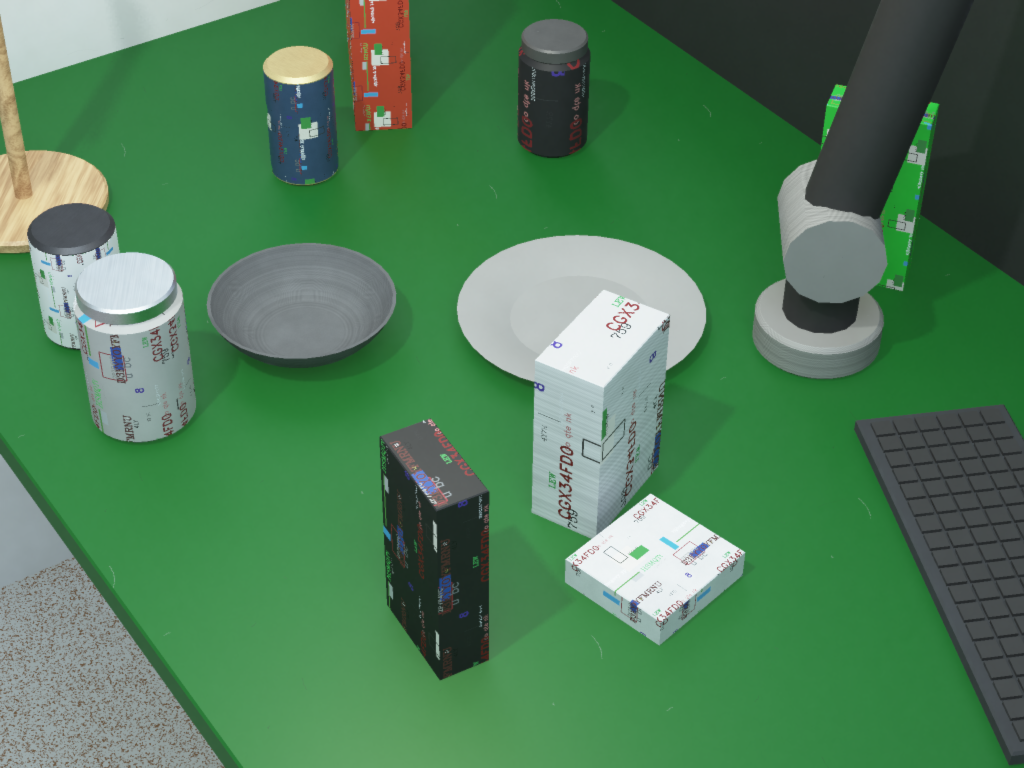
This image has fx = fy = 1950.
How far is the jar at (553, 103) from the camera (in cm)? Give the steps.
Physical size ≈ 13.4 cm
Opposite edges: (553, 157), (554, 19)
Apparent size = √((554 − 553)² + (157 − 19)²) = 138 px
Depth = focal length × physical size ÷ apparent size = 1950 × 13.4 ÷ 138 = 189.3 cm
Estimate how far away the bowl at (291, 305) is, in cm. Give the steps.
Physical size ≈ 16.2 cm
Opposite edges: (207, 305), (394, 305)
Apparent size = 394 − 207 = 187 px
Depth = focal length × physical size ÷ apparent size = 1950 × 16.2 ÷ 187 = 168.9 cm
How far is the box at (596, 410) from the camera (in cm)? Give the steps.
Physical size ≈ 19.2 cm
Opposite edges: (587, 536), (606, 291)
Apparent size = √((606 − 587)² + (536 − 291)²) = 246 px
Depth = focal length × physical size ÷ apparent size = 1950 × 19.2 ÷ 246 = 152.2 cm
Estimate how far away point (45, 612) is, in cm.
239.0
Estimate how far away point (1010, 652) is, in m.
1.420
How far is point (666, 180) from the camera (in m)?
1.911
